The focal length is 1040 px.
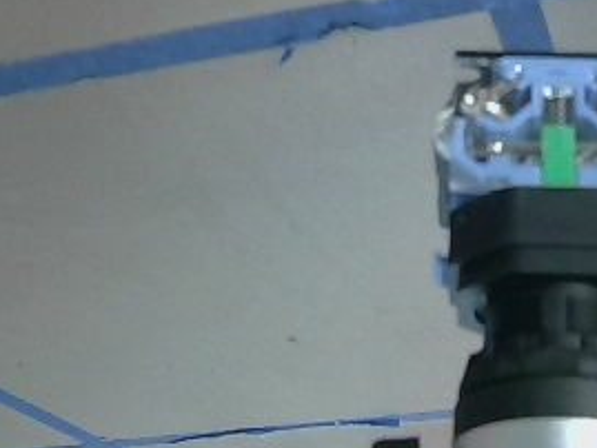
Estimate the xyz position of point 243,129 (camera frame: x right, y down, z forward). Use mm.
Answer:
(-12, -21, 237)

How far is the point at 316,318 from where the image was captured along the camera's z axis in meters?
0.331

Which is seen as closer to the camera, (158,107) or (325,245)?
(158,107)

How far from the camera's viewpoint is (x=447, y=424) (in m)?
0.423

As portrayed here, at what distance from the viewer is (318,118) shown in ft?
0.756

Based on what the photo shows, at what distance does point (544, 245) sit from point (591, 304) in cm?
1.0

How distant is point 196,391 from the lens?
400 millimetres

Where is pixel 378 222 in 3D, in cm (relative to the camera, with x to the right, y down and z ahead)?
(2.1, 0.0, 27.1)

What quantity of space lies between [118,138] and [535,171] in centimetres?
12.4

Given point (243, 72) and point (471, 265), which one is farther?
point (243, 72)

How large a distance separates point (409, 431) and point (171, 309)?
145 mm

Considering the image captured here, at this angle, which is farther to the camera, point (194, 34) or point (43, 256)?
point (43, 256)

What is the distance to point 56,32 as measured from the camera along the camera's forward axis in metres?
0.212

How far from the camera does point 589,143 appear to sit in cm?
14.6

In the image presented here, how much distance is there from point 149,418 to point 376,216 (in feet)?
0.649

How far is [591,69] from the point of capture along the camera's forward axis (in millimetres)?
151

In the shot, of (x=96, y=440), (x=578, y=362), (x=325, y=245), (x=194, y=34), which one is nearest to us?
(x=578, y=362)

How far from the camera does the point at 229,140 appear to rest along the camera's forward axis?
24.2 cm

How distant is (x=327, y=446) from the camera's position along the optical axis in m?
0.458

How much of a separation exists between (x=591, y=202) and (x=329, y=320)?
19.9 cm

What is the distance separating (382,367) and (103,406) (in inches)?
4.71

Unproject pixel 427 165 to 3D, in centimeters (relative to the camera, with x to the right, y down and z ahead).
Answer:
(3.0, -1.4, 24.4)

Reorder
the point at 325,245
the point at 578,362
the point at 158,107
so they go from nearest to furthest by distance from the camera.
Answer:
the point at 578,362 → the point at 158,107 → the point at 325,245
